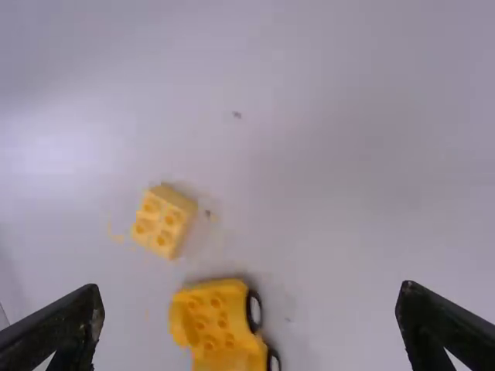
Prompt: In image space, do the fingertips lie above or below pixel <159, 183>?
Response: Below

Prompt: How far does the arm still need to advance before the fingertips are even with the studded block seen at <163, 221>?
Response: 9.2 centimeters

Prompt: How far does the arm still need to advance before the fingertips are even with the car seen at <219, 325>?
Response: 6.8 centimeters

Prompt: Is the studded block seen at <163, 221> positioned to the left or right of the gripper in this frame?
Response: Left

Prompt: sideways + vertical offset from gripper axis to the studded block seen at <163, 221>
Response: Left 5.4 centimeters and down 2.9 centimeters

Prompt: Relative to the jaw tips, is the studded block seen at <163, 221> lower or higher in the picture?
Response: Higher

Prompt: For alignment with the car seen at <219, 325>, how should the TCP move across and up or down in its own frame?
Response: Left 2.0 centimeters and down 9.2 centimeters

